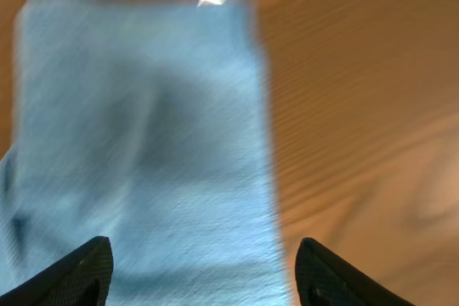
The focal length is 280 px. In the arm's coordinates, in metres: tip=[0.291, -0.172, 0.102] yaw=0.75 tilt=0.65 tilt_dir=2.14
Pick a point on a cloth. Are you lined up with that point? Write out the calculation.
Cloth: pixel (134, 166)
Going straight down, the gripper lands at: (178, 226)
Gap right in the image ≈ -0.035 m
Gap up in the image ≈ 0.045 m
Image right, in the arm's axes = (cos(yaw), sin(yaw)) = (cos(0.75), sin(0.75)) = (0.732, 0.682)
Image up, in the arm's axes = (-sin(yaw), cos(yaw)) = (-0.682, 0.732)
Move = gap right × image right + gap up × image up = -0.035 × (0.732, 0.682) + 0.045 × (-0.682, 0.732) = (-0.056, 0.009) m
Goal = tip + move = (0.291, -0.172) + (-0.056, 0.009) = (0.235, -0.163) m
Distance to move = √((-0.056)² + 0.009²) = 0.057 m
Lined up (within 0.02 m)? 0.057 ≥ 0.02, so no
